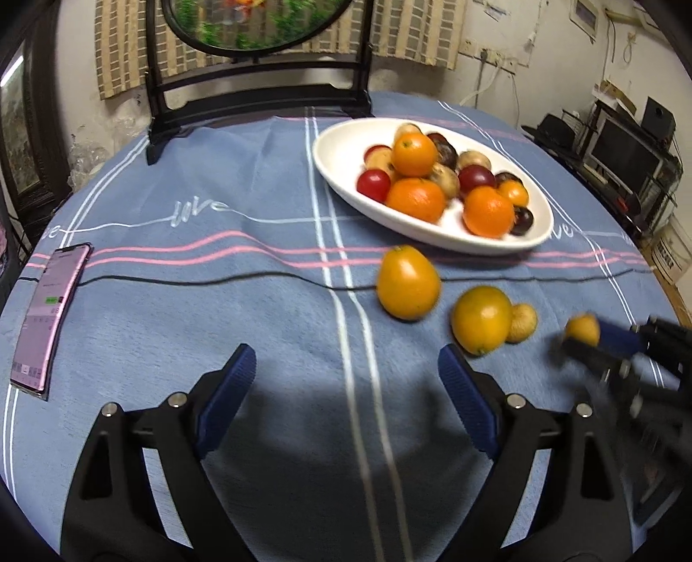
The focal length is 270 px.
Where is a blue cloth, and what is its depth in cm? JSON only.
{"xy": [216, 320], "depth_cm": 14.4}
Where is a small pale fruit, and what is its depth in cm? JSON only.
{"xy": [522, 323], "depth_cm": 13.7}
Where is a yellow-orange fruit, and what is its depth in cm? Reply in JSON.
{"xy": [408, 283], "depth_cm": 13.8}
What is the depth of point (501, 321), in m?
0.126
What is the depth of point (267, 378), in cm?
12.6
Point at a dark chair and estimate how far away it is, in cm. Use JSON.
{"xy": [260, 95], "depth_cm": 33.5}
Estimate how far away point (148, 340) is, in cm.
12.8
